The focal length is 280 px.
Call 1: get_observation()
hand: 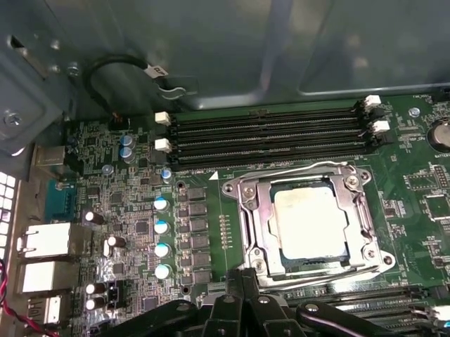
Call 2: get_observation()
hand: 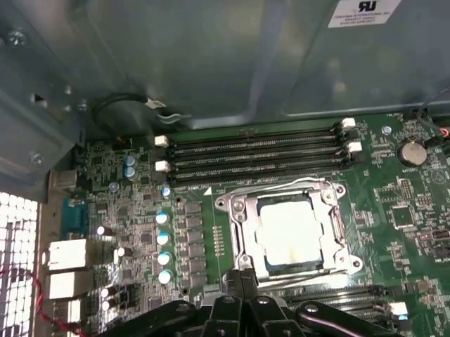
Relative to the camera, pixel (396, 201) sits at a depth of 220 mm.
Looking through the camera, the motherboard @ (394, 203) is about 219 mm away.
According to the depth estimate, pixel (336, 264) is 201 mm from the camera.
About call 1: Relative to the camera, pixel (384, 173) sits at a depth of 194 mm.
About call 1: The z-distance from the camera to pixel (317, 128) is 201 mm.
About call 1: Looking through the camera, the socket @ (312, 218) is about 176 mm away.
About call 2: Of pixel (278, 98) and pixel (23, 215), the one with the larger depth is pixel (278, 98).
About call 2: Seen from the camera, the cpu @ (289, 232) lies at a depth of 204 mm.
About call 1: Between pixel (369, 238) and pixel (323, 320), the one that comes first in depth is pixel (323, 320).
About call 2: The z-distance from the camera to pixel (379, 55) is 167 mm.
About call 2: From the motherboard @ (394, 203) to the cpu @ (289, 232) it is 90 mm.
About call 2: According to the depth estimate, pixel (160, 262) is 196 mm from the camera.
